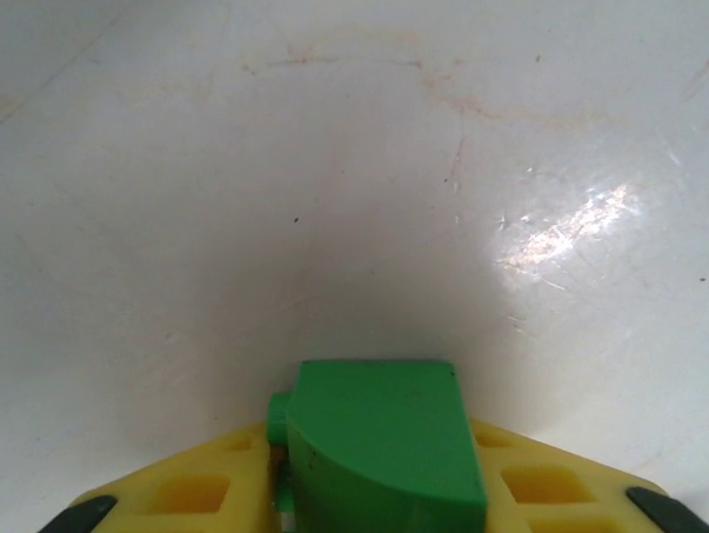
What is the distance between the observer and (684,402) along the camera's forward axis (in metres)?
0.093

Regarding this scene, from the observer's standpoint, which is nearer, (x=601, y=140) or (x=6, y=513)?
(x=601, y=140)

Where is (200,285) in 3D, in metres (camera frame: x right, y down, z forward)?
(-0.027, 0.003, 0.081)

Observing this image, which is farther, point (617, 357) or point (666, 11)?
point (617, 357)

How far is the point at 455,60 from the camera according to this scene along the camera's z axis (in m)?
0.069

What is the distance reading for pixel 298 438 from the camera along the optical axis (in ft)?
0.231

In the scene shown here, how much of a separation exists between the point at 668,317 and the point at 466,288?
0.040 metres

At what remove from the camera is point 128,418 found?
0.090m

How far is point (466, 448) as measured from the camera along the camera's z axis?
0.067 m

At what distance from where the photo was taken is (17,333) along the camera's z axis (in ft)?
0.272

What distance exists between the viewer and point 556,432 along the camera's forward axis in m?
0.095

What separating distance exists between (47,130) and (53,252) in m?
0.020

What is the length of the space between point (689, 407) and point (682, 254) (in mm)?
36

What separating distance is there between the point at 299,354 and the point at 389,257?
2.5cm

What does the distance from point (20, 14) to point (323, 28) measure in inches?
1.66

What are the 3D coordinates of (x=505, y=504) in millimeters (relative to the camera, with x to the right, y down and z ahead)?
(20, 31, 60)

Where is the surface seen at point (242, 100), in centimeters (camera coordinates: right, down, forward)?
(-1.7, -2.5, 7.0)

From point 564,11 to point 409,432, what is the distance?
0.218 ft

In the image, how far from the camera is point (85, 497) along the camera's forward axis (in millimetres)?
64

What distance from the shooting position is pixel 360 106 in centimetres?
7.1
